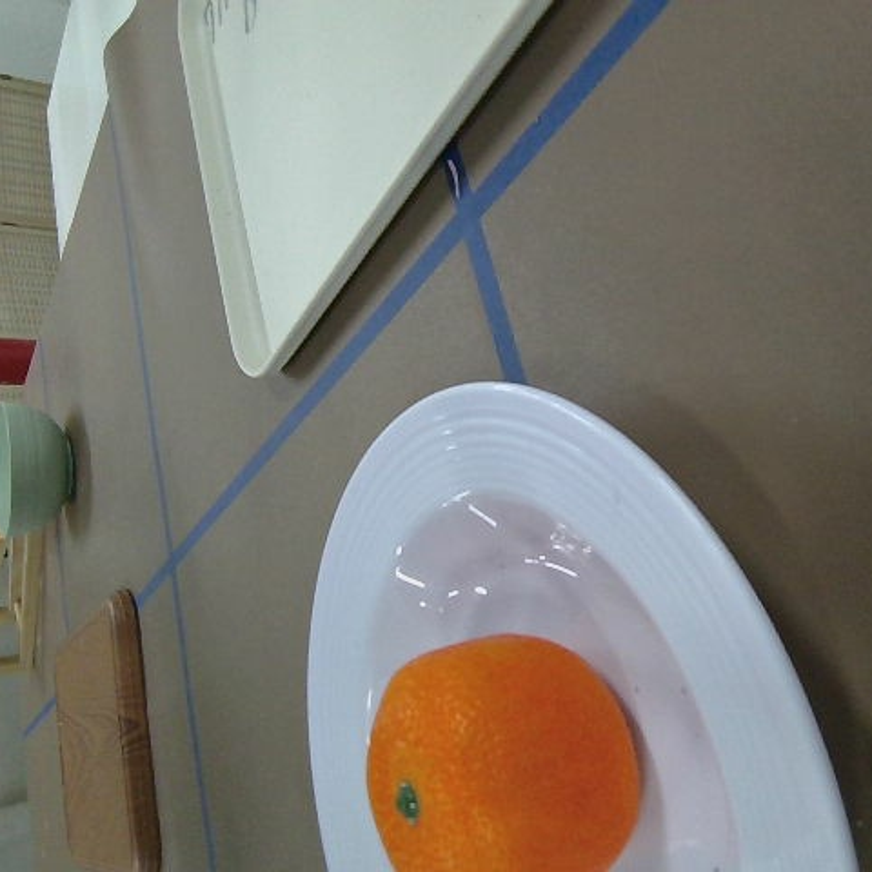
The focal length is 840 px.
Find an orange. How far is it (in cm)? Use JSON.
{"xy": [504, 767], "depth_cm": 19.1}
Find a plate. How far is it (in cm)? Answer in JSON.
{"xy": [500, 509], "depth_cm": 23.4}
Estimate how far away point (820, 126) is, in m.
0.183
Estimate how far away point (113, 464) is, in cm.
70.9
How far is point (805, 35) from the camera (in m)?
0.186
